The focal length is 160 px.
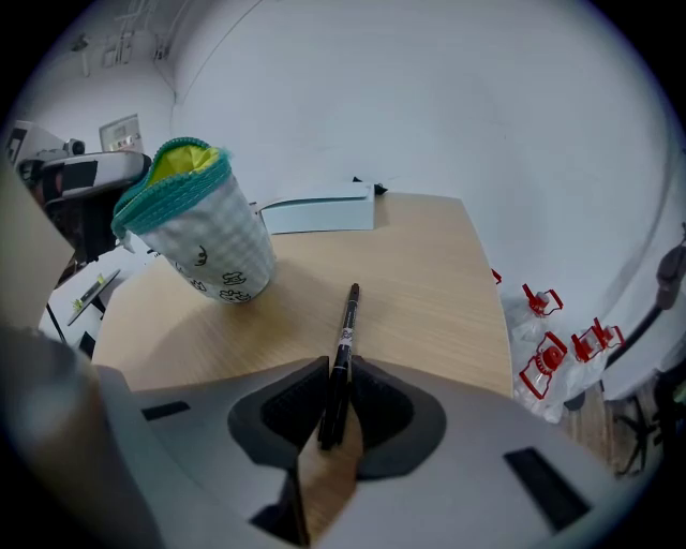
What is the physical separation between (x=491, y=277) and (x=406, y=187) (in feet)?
1.81

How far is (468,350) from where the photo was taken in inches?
4.11

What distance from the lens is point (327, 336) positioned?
0.13 metres

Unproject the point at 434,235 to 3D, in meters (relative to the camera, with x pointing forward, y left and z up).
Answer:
(0.267, -0.168, 0.078)

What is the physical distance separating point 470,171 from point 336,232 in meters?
0.55

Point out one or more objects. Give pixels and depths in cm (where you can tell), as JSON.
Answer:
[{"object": "slim black pen", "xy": [349, 320], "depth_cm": 13.8}, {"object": "pale checked fabric pouch", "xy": [204, 236]}]

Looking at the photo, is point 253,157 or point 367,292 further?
point 253,157

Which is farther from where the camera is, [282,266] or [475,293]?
[282,266]

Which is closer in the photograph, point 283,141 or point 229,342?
point 229,342

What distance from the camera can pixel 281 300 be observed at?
0.577ft

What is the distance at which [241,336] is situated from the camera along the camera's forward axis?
141 mm

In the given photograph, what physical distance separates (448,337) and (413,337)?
0.102 feet

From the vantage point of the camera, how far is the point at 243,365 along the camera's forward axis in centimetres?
11.6

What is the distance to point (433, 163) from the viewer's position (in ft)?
1.55

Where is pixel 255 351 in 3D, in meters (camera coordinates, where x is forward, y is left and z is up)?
(0.127, 0.077, -0.065)

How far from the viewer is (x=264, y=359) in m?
0.12

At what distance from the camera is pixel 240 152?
0.84m

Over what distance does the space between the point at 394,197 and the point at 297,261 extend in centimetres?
45.8
